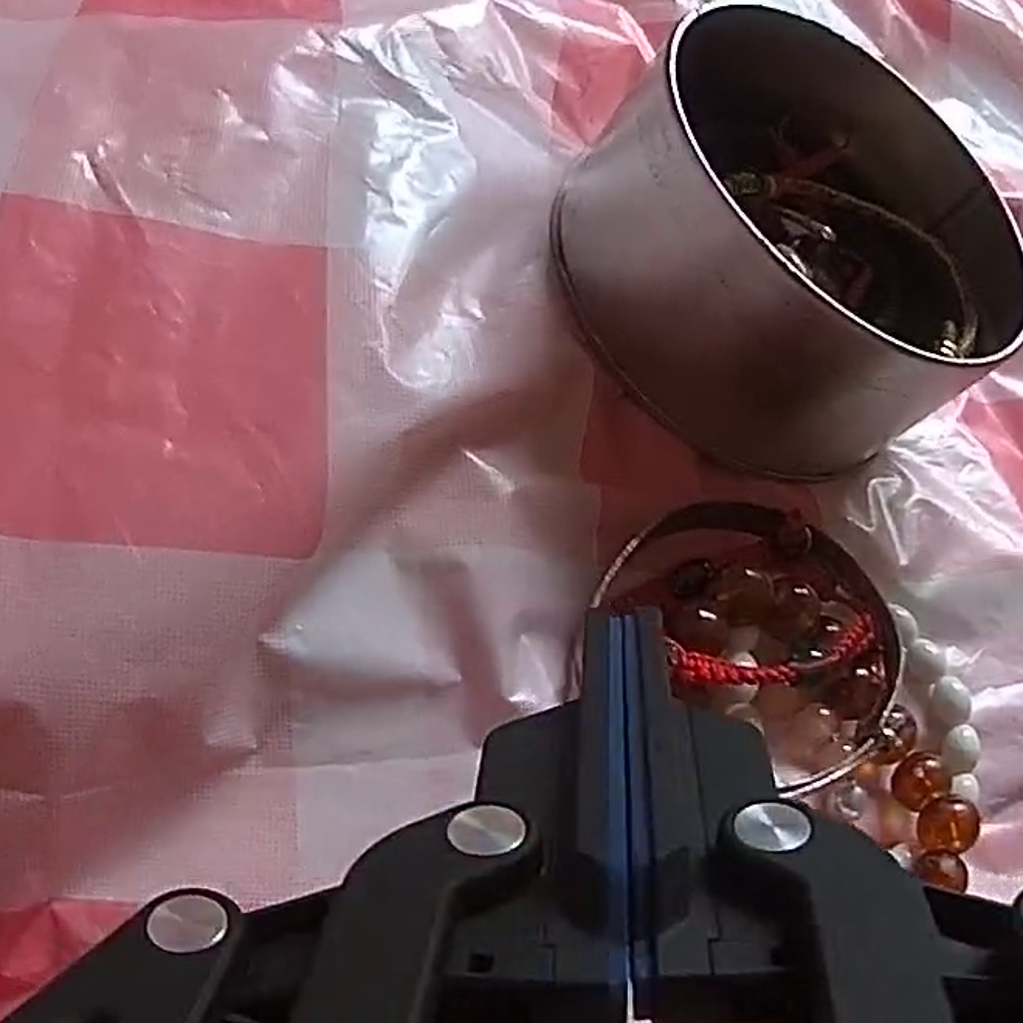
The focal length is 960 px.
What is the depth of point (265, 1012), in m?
0.061
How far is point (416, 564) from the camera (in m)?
0.147
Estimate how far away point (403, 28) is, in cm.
19.9
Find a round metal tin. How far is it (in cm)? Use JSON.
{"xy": [766, 258], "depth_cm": 15.8}
